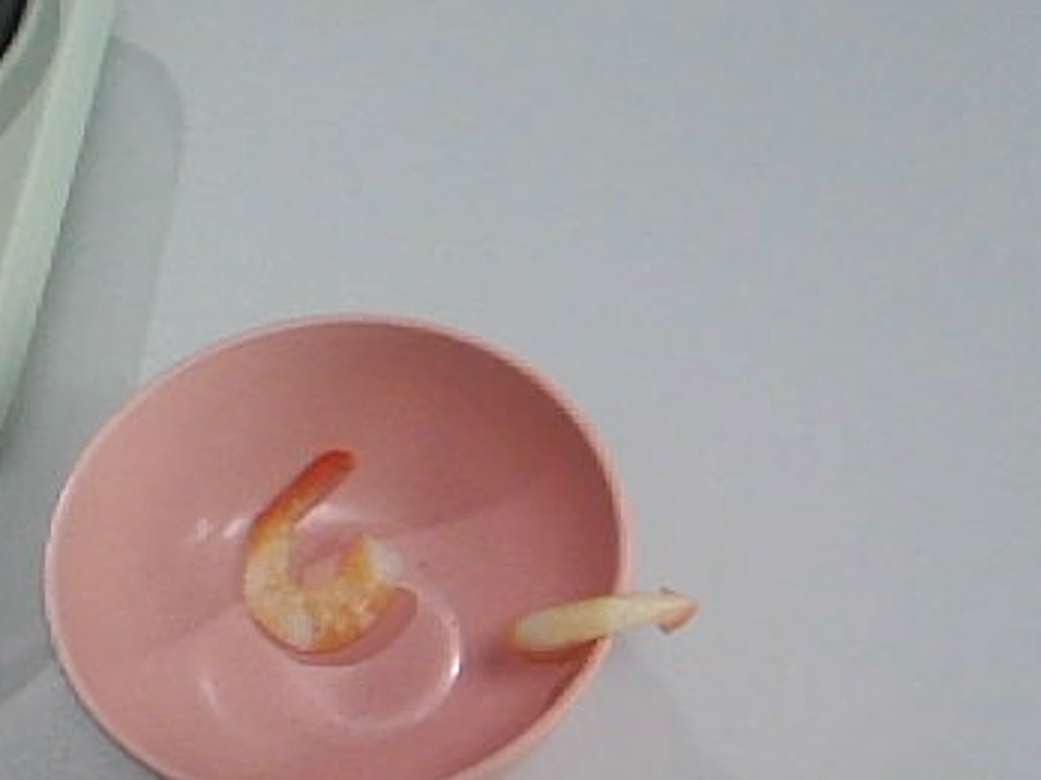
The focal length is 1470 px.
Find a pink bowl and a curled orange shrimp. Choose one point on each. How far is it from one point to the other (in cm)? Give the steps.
Pink bowl: at (484, 478), depth ≈ 38.9 cm
Curled orange shrimp: at (310, 619), depth ≈ 38.6 cm
Difference across the image ≈ 5.9 cm
Depth difference = 38.9 - 38.6 = 0.3 cm
Distance = √(difference across the image² + depth difference²) = √(5.9² + 0.3²) = 5.9 cm
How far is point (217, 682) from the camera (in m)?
0.376
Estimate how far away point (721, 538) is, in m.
0.406
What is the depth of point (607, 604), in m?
0.321
